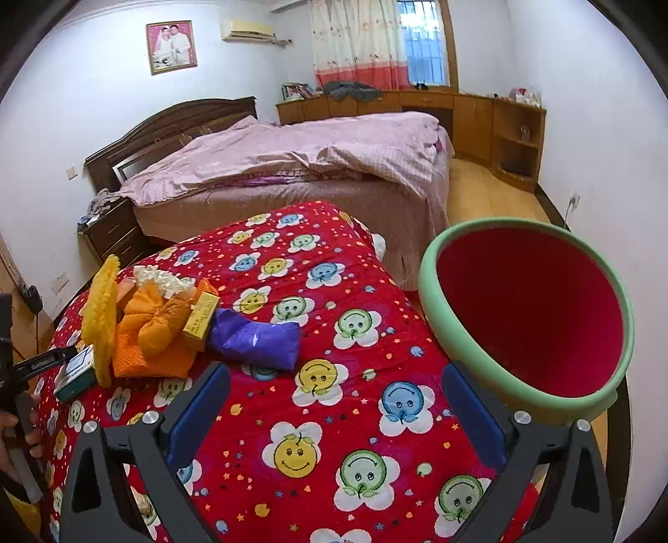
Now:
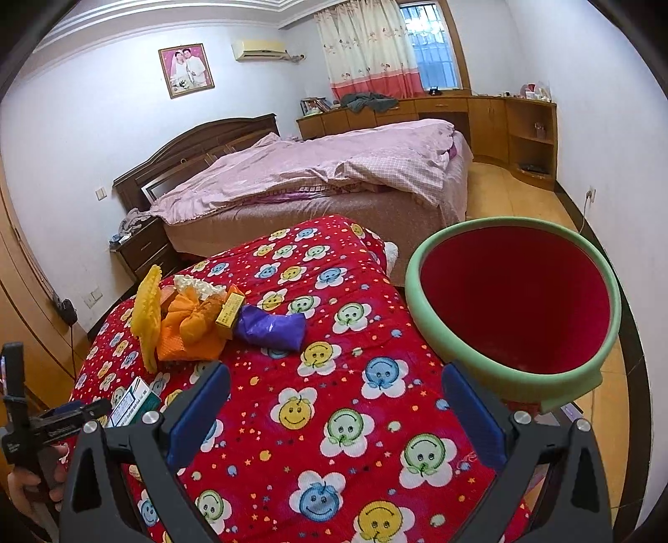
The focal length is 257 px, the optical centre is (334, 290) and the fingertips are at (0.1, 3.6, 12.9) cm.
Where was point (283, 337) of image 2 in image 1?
[271, 353]
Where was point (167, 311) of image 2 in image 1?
[124, 314]
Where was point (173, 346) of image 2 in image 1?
[131, 359]
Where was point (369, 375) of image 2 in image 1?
[387, 406]
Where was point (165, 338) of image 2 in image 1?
[122, 347]
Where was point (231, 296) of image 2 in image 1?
[203, 296]
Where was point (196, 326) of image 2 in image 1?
[158, 335]
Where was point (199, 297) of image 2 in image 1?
[163, 294]
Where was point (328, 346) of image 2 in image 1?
[331, 365]
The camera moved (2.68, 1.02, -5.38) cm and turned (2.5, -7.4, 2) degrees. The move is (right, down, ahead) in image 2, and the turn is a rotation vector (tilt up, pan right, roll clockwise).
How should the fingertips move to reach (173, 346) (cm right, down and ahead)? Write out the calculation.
Same point in image 1: (131, 359)
Lens distortion: too large to triangulate
Depth by eye: about 22.7 cm
Right of the camera: about -17.0 cm
Down from the camera: about 6.0 cm
From the fingertips = (right, down, depth) - fingertips = (-17.0, 6.0, 22.7) - (0.1, 3.6, 12.9) = (-17.1, 2.4, 9.8) cm
Would closing now pinch that exact spot? no
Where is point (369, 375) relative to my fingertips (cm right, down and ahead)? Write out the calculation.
Same point in image 1: (387, 406)
Lens distortion: small
Without the rotation = (387, 406) rotated by (-2.5, 7.4, -2) degrees = (429, 422)
Parallax in x = 429 - 369 = 60 px
Pixels from centre = 429 - 334 = 95 px
Depth = (focal length * move right - pixels from centre * move ahead) / parallax = (257 * 2.68 - 95 * (-5.38)) / 60 = (688.76 - (-511.1)) / 60 = 1199.86 / 60 = 20.0 cm
Right of the camera: about 2.8 cm
Down from the camera: about 7.0 cm
From the fingertips = (right, down, depth) - fingertips = (2.8, 7.0, 20.0) - (0.1, 3.6, 12.9) = (2.7, 3.4, 7.1) cm
Would closing now pinch that exact spot? no
